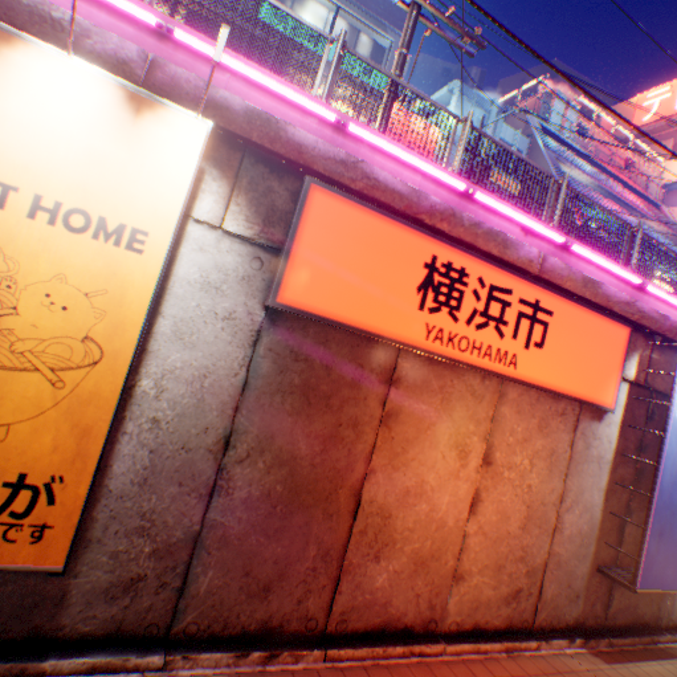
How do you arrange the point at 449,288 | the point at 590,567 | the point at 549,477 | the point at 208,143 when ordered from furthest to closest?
1. the point at 590,567
2. the point at 549,477
3. the point at 449,288
4. the point at 208,143

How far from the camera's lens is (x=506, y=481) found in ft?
23.3

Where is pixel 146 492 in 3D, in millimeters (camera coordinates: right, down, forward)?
(-2113, 1673, 4778)

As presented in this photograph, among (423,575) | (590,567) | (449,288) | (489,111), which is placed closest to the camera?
(449,288)

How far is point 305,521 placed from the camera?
18.4 ft

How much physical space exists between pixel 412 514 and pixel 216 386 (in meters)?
3.47

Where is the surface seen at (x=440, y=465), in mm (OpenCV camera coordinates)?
(1522, 1879, 6490)

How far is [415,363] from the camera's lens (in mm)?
6130

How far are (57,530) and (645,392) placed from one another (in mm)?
9776

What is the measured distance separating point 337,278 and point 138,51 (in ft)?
10.5

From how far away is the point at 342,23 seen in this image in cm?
1708

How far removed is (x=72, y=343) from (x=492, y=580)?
7017 mm

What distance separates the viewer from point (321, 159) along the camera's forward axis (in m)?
5.06

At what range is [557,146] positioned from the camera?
27.3m

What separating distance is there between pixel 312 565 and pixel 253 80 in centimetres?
626

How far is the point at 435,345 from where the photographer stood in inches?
239

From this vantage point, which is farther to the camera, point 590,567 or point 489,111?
point 489,111

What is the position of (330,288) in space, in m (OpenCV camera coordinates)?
(-0.10, -0.65, 5.32)

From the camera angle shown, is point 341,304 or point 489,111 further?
point 489,111

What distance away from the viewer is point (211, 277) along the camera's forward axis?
4.85 m

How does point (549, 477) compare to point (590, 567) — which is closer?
point (549, 477)

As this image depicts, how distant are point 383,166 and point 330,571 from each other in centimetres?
564

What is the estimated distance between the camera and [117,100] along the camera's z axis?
3.70 meters
